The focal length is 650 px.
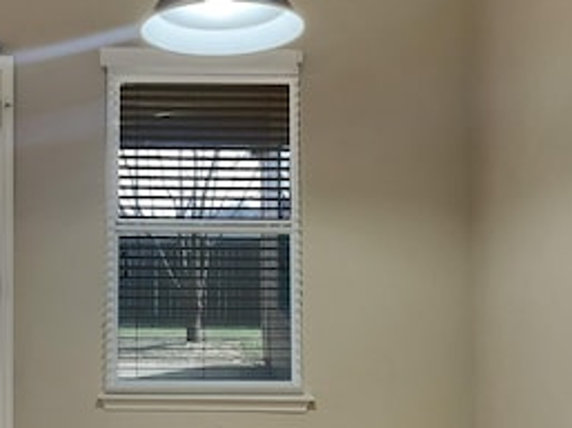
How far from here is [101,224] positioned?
2907 millimetres

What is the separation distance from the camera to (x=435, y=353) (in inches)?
124

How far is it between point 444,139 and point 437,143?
37mm

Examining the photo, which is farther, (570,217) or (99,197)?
(99,197)

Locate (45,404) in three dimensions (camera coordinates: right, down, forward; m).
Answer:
(-1.11, 0.87, 2.87)

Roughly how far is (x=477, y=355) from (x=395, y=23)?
5.12 feet

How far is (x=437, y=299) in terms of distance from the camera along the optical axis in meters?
3.14

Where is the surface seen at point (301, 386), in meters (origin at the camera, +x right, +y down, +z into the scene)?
(0.05, 0.79, 3.05)

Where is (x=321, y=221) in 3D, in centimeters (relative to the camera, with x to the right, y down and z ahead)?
(14, 3, 306)

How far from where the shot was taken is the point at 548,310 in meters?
2.56

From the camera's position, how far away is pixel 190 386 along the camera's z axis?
299 centimetres

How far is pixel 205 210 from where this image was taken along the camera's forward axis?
9.91 feet

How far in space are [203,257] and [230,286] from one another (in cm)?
19

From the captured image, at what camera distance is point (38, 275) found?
2856 millimetres

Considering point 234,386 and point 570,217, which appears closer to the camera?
point 570,217

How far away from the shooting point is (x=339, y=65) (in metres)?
3.07

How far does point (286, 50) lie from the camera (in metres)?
3.01

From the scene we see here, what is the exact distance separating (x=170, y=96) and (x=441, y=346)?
170cm

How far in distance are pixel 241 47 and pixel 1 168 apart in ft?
4.86

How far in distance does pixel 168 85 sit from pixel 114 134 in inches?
13.4

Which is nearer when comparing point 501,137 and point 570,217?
point 570,217
